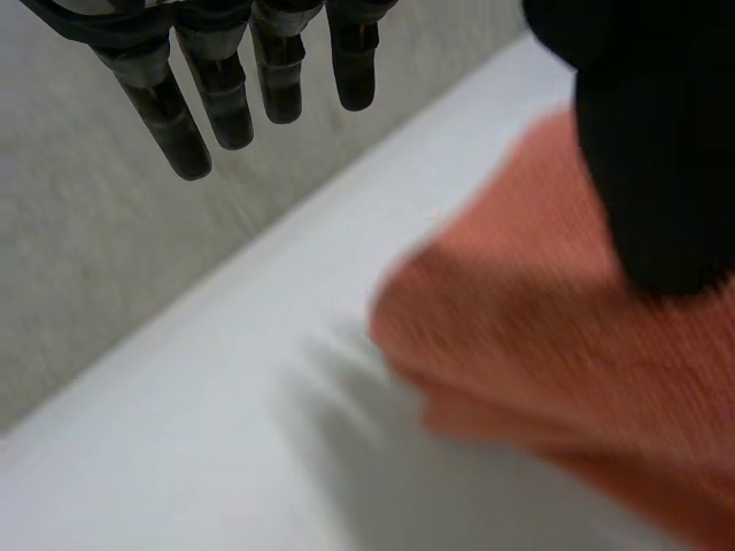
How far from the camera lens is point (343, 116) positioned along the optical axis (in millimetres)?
718

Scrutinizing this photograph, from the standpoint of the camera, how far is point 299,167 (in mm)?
695

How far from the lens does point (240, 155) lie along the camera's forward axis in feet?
2.137

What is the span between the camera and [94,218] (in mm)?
575

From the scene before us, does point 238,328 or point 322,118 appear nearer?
point 238,328

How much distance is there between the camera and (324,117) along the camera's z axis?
70.3cm

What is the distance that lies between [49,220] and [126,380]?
24.6 cm

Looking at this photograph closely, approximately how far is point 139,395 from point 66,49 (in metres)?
0.433

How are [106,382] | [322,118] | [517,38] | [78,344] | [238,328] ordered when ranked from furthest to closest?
[517,38] → [322,118] → [78,344] → [106,382] → [238,328]

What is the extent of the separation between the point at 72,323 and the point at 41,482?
265 millimetres

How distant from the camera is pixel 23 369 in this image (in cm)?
56.2

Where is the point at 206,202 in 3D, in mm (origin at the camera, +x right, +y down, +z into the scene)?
(-230, -109, 638)

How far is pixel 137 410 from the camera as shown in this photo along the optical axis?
380 millimetres

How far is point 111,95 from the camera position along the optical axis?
1.856 feet

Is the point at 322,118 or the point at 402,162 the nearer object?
the point at 402,162

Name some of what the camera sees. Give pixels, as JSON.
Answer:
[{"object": "towel", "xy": [539, 344]}]

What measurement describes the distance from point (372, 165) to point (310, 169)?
0.392ft

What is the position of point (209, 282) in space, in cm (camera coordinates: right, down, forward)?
(-21.7, 0.5, 61.5)
